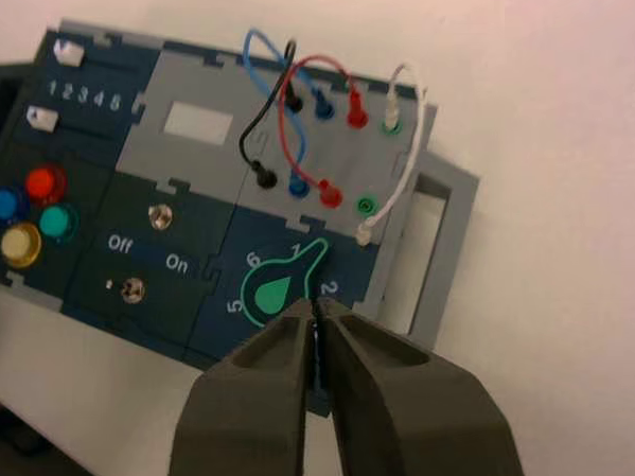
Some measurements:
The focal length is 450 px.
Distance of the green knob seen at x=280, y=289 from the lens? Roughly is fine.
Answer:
27 centimetres.
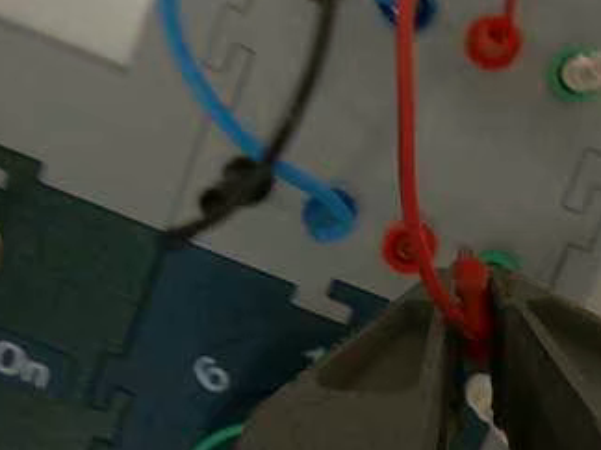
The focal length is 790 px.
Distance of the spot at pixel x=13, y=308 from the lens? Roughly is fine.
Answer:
23 centimetres.
